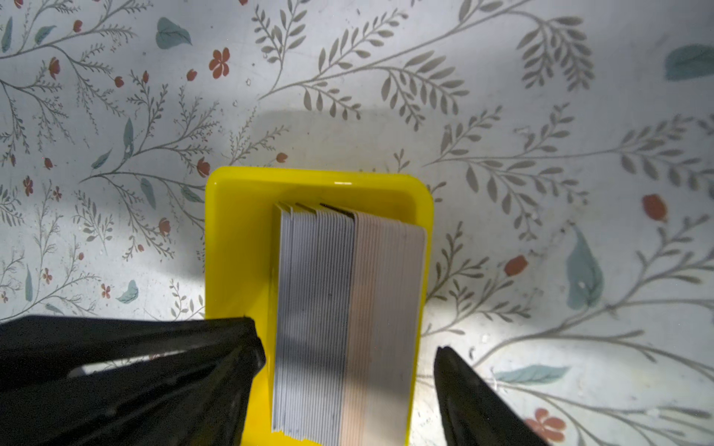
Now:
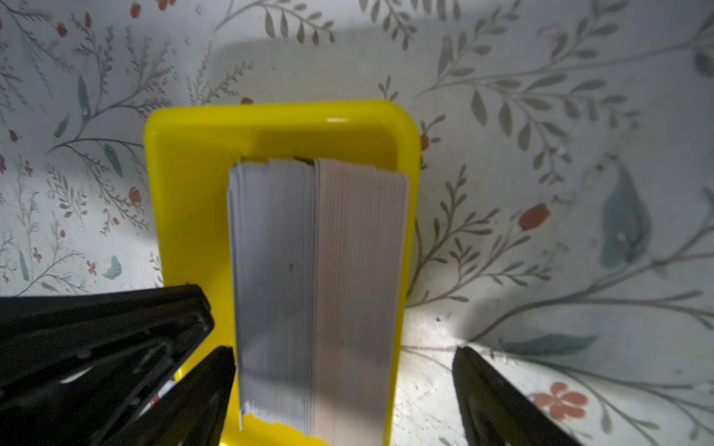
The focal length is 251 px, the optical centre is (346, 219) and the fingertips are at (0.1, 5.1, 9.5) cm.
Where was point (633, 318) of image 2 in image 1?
[595, 352]
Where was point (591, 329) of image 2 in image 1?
[564, 361]
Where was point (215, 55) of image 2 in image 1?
[258, 117]
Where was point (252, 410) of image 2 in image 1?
[283, 427]
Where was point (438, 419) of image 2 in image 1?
[438, 445]
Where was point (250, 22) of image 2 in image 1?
[291, 96]
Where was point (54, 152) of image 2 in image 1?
[89, 181]
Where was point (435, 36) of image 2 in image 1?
[439, 124]
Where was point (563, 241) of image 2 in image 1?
[539, 286]
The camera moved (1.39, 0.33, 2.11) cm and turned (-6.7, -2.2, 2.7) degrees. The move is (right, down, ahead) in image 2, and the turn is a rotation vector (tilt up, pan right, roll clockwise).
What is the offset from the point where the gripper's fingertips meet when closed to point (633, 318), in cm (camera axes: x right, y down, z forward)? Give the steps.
Same point in image 1: (595, 352)
Lens distortion: small
With the camera's turn undone = (595, 352) rotated by (6.7, 2.2, -2.7) degrees = (607, 309)
Disparity in x = 607 − 633 = -26 px
Pixels from centre = 607 − 346 = 261 px
Depth = (focal length × move right − pixels from centre × move ahead) / disparity = (251 × 1.39 − 261 × 2.11) / (-26) = (348.89 − 550.71) / (-26) = -201.82 / (-26) = 7.8 cm
Right of the camera ≈ 8.9 cm
Down from the camera ≈ 2.9 cm
From the fingertips = (right, down, depth) − fingertips = (8.9, 2.9, 7.8) − (0.1, 5.1, 9.5) = (8.8, -2.2, -1.7) cm
Between the fingers? no
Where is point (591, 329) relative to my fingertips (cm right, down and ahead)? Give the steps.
Same point in image 1: (564, 361)
Lens distortion: small, but non-square pixels can throw off triangulation
Depth by eye ≈ 8.7 cm
Right of the camera ≈ 8.6 cm
Down from the camera ≈ 3.6 cm
From the fingertips = (right, down, depth) − fingertips = (8.6, 3.6, 8.7) − (0.1, 5.1, 9.5) = (8.5, -1.5, -0.8) cm
Between the fingers? no
